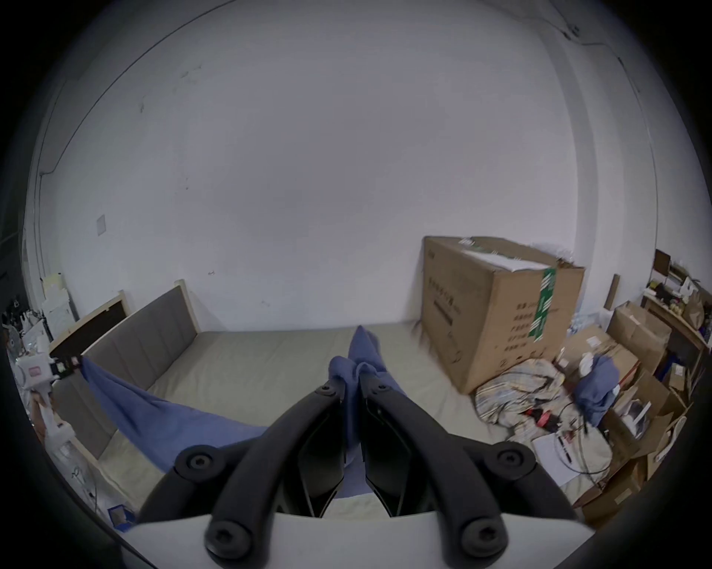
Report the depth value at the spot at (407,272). around 111.9 cm
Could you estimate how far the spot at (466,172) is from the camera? around 91.7 cm
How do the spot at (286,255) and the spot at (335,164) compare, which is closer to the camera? the spot at (335,164)
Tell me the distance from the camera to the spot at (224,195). around 92.7 cm
